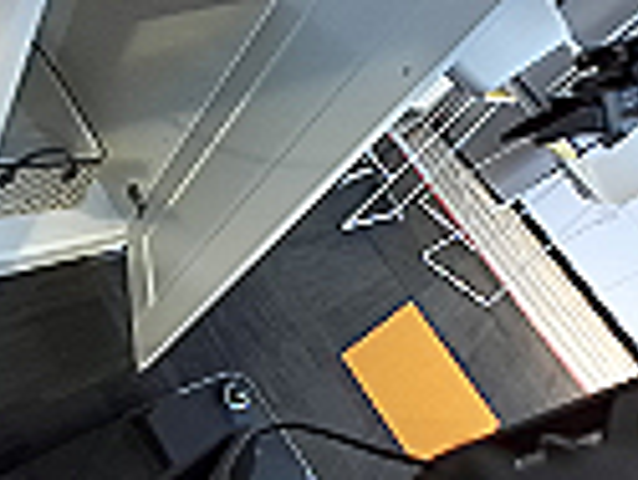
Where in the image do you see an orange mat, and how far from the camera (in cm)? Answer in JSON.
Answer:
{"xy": [415, 385], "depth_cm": 167.7}

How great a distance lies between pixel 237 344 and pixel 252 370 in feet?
0.287

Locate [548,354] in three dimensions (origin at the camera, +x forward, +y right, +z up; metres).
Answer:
(2.803, 1.405, -0.705)

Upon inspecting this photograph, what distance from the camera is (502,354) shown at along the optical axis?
2.397 metres

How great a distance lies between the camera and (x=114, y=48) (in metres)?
1.099

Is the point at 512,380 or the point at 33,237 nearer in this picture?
the point at 33,237

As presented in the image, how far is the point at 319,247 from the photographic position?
1.882 meters

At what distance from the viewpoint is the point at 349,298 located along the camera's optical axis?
1.806m

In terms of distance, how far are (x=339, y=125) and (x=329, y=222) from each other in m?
1.369

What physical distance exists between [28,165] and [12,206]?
0.153 metres

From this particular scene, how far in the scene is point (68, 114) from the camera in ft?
3.639

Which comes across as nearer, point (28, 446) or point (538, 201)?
point (28, 446)

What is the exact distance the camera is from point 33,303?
3.416 feet

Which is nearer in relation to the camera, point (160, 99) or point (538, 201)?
point (160, 99)

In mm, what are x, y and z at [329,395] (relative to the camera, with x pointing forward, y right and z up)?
(1440, 32, -495)

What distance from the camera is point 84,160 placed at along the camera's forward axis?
1040mm

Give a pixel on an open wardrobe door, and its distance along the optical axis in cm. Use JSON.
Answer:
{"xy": [273, 165], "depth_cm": 79.6}

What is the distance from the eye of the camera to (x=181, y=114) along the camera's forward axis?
3.360ft

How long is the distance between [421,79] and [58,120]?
96.0 centimetres
